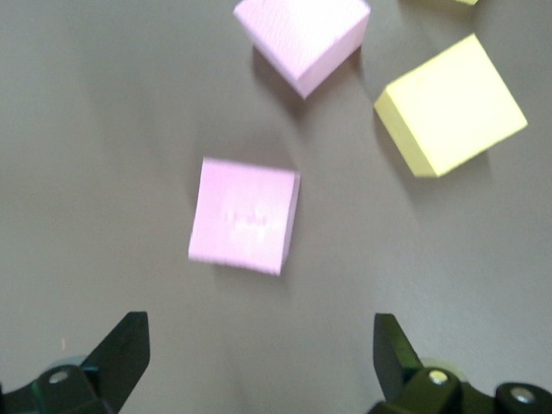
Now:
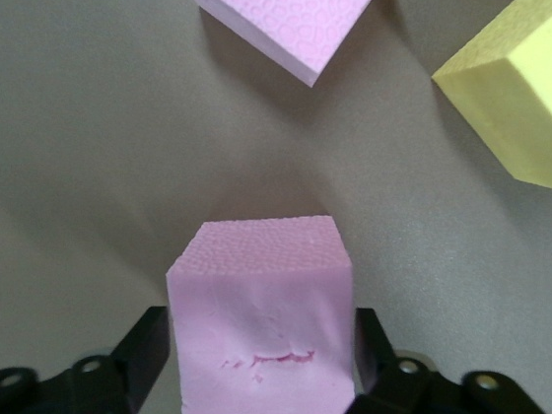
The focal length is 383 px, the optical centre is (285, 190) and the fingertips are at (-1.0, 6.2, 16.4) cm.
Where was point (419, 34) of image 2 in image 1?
[371, 81]
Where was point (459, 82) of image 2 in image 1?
[380, 107]
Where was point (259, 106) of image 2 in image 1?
[274, 104]
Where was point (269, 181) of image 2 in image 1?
[269, 145]
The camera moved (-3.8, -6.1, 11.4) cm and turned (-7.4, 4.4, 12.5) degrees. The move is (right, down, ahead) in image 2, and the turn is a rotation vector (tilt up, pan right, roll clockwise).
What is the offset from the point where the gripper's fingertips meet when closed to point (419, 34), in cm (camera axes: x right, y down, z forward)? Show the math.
In image 1: (371, 81)
Lens distortion: small
Corrected for the turn = (371, 81) rotated by (7.4, -4.4, -12.5) degrees = (312, 13)
Shift in x = 312 − 419 = -107 px
Pixels from centre = 312 − 285 = 27 px
Depth = (focal length × move right − pixels from centre × move ahead) ÷ shift = (383 × (-3.8) − 27 × 11.4) ÷ (-107) = (-1455.4 − 307.8) ÷ (-107) = -1763.2 ÷ (-107) = 16.5 cm
Right of the camera = (x − centre x) × depth ÷ focal length = (419 − 285) × 16.5 ÷ 383 = 5.8 cm
Down from the camera = (y − centre y) × depth ÷ focal length = (34 − 190) × 16.5 ÷ 383 = -6.7 cm
Offset = (right, down, depth) − fingertips = (5.8, -6.7, 16.5) − (-1.0, 6.2, 16.4) = (6.8, -12.9, 0.1) cm
Between the fingers? no
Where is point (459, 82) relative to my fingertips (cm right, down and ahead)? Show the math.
In image 1: (380, 107)
Lens distortion: small
Corrected for the turn = (380, 107) rotated by (7.4, -4.4, -12.5) degrees = (327, 39)
Shift in x = 327 − 459 = -132 px
Pixels from centre = 327 − 285 = 42 px
Depth = (focal length × move right − pixels from centre × move ahead) ÷ shift = (383 × (-3.8) − 42 × 11.4) ÷ (-132) = (-1455.4 − 478.8) ÷ (-132) = -1934.2 ÷ (-132) = 14.7 cm
Right of the camera = (x − centre x) × depth ÷ focal length = (459 − 285) × 14.7 ÷ 383 = 6.7 cm
Down from the camera = (y − centre y) × depth ÷ focal length = (82 − 190) × 14.7 ÷ 383 = -4.1 cm
Offset = (right, down, depth) − fingertips = (6.7, -4.1, 14.7) − (-1.0, 6.2, 16.4) = (7.7, -10.3, -1.7) cm
Between the fingers? no
